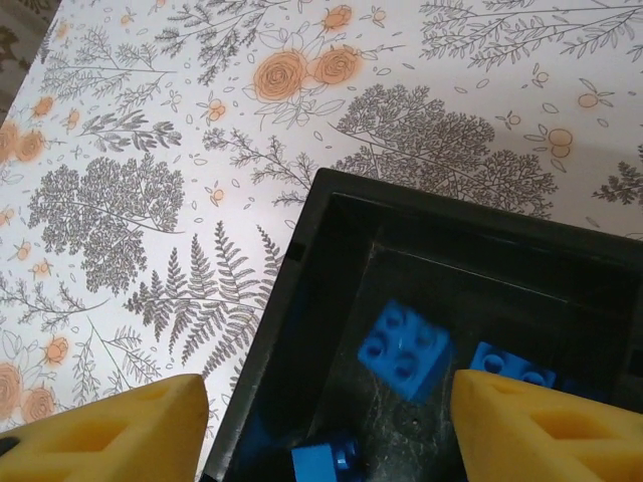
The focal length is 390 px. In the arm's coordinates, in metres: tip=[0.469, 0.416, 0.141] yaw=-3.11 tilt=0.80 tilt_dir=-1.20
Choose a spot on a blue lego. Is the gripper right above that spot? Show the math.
Blue lego: at (407, 350)
Going straight down, the gripper lands at: (394, 377)
Gap right in the image ≈ 0.006 m
Gap up in the image ≈ 0.012 m
Image right, in the arm's axes = (cos(yaw), sin(yaw)) = (cos(-3.11), sin(-3.11)) = (-1.000, -0.032)
Image up, in the arm's axes = (-sin(yaw), cos(yaw)) = (0.032, -1.000)
Move = gap right × image right + gap up × image up = 0.006 × (-1.000, -0.032) + 0.012 × (0.032, -1.000) = (-0.006, -0.012) m
New position = tip + move = (0.469, 0.416) + (-0.006, -0.012) = (0.463, 0.404) m
Length of the move = √((-0.006)² + (-0.012)²) = 0.013 m
Lined up (within 0.02 m)? 0.013 < 0.02, so yes
